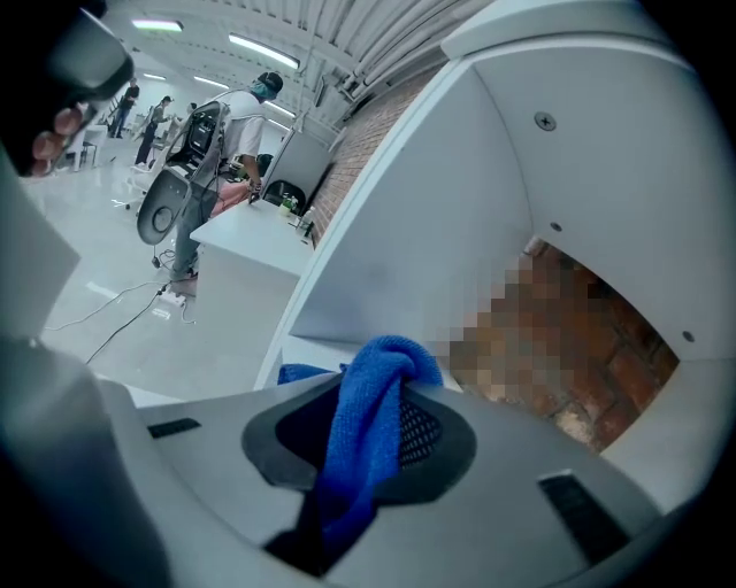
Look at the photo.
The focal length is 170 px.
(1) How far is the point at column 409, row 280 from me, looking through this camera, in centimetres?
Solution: 13.9 cm
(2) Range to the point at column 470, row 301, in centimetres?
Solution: 20.9 cm
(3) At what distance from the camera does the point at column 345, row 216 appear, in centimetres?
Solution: 9.9 cm
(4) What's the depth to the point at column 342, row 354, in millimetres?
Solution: 147 mm
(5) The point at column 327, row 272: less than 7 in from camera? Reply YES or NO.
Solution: YES
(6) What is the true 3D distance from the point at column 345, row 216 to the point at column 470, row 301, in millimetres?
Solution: 195 mm
